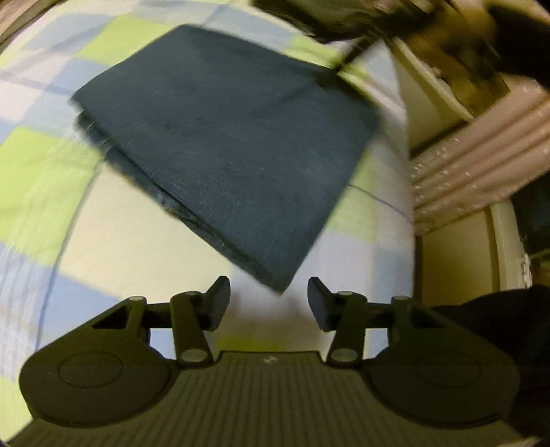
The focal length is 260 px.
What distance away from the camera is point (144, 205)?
19.6 centimetres

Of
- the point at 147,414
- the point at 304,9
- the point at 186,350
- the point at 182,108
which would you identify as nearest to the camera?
the point at 147,414

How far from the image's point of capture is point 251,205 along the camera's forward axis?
0.22m

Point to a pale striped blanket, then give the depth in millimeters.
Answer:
(481, 161), 659 millimeters

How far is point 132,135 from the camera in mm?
205

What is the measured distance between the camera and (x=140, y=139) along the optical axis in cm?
20.7

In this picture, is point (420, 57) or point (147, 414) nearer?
point (147, 414)

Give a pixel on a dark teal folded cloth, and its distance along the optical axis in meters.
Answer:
[226, 144], 0.233 meters

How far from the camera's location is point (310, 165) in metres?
0.26

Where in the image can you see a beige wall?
(457, 261)

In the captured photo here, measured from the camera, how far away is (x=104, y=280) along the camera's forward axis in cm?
16.8

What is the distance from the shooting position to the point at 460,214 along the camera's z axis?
824 mm

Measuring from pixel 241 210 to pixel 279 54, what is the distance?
0.26 meters

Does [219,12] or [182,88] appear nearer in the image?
[182,88]

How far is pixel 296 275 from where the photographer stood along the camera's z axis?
219 millimetres

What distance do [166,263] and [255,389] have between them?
160 millimetres

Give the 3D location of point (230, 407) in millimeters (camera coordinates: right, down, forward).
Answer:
(-10, 39, 46)

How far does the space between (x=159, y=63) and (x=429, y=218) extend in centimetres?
103.9

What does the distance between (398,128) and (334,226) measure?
0.24 m

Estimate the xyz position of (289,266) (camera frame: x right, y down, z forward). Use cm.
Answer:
(1.4, 3.0, 21.9)
